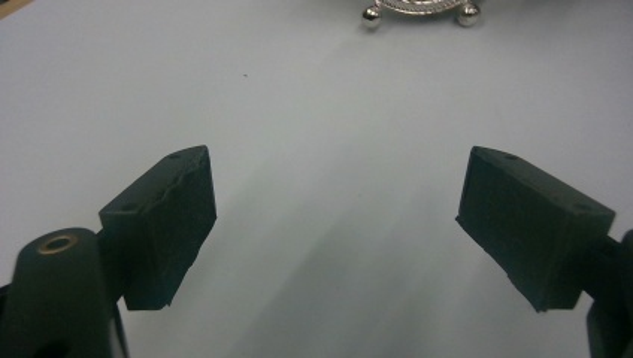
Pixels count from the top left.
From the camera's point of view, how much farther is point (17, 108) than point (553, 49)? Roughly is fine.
around 35 mm
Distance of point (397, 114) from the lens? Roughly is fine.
around 165 mm
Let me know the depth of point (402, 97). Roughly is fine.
around 171 mm
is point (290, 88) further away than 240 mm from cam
no
